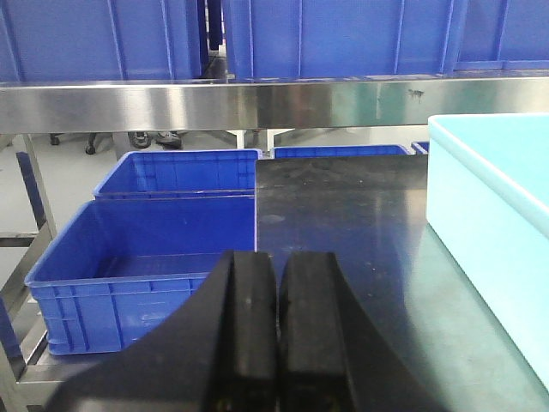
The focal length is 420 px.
The distance between the lens and the point at (255, 30) is 56.1cm.
From the viewpoint of this photo, the point at (262, 194) is 48.3cm away.
Measured from the camera, the point at (203, 198) sits behind the point at (188, 33) by 51.5cm.
From the lens, the point at (147, 160) is about 126.6cm away.
Of the point at (137, 208) and the point at (509, 303), the shallower in depth is the point at (509, 303).
distance from the point at (255, 30) to the point at (147, 160) is roughly 79.1cm
